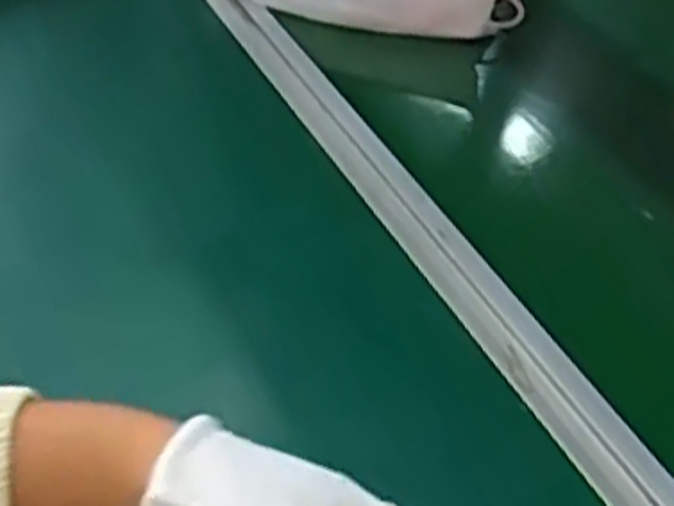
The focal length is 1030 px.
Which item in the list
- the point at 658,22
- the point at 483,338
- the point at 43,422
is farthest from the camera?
the point at 658,22

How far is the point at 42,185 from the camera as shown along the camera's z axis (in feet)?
2.202

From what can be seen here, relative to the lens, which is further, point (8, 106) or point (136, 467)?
point (8, 106)

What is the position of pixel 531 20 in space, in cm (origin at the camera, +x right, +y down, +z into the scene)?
(22.8, -27.2, 119.7)

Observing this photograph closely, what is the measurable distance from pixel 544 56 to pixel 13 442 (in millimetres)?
958

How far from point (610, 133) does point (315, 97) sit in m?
0.631

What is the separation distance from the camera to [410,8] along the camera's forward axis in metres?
0.810

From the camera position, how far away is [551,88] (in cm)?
124.2

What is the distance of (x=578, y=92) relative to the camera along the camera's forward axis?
48.54 inches

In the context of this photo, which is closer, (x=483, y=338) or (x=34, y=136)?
(x=483, y=338)

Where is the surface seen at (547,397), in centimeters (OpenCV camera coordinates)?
(11.8, 8.1, 57.0)

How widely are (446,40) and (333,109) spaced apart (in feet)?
0.514

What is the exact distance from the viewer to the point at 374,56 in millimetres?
817

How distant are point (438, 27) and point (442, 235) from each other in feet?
0.715

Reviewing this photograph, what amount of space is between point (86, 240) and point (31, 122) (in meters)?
0.095

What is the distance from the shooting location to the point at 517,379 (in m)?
0.568

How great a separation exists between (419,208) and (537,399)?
0.159m

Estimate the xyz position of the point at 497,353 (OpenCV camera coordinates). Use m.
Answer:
(0.089, 0.055, 0.566)

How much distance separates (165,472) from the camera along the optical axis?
0.374 m

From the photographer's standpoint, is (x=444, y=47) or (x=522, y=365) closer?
(x=522, y=365)

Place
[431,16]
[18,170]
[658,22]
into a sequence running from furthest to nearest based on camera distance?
[658,22], [431,16], [18,170]

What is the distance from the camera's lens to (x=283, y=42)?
0.754 metres

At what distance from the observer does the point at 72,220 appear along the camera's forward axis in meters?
0.674
